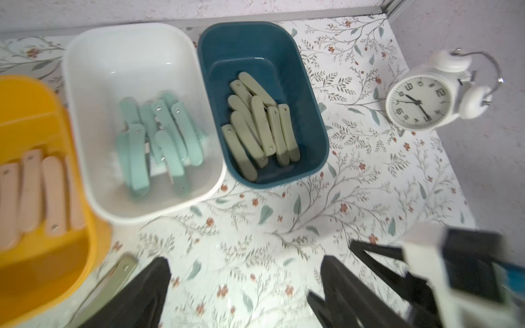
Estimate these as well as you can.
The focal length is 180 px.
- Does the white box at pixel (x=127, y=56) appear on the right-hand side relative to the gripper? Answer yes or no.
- no
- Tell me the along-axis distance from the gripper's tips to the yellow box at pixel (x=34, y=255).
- Close to 97 millimeters.
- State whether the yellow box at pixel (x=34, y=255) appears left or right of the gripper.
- I'm going with left.
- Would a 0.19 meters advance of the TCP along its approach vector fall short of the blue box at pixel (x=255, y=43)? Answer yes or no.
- yes
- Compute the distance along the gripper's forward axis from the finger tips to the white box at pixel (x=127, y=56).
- 245 millimeters ahead.
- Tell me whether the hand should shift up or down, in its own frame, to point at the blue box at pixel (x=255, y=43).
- The gripper should go up.
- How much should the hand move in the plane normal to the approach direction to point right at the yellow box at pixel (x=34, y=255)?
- You'd move 277 millimeters left and 118 millimeters down.
